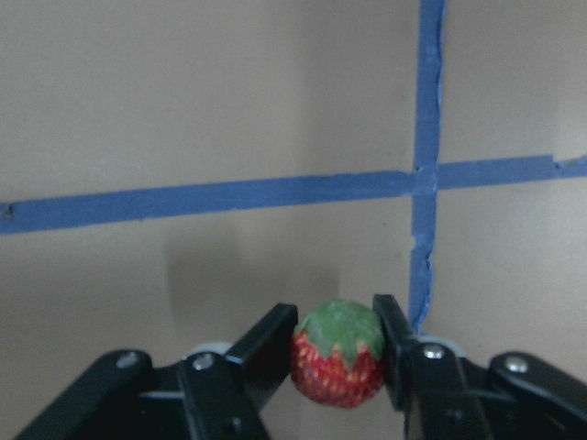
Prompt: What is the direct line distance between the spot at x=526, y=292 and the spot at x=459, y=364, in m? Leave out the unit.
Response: 0.093

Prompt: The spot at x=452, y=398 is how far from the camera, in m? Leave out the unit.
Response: 0.086

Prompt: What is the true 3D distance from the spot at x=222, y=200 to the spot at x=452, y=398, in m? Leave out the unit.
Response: 0.091

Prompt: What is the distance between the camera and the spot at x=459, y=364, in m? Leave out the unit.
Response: 0.109

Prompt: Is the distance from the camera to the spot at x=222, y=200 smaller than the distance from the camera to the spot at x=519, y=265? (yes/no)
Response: yes

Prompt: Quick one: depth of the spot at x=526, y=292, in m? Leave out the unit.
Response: 0.183

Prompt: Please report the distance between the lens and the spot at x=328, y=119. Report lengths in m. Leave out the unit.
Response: 0.144

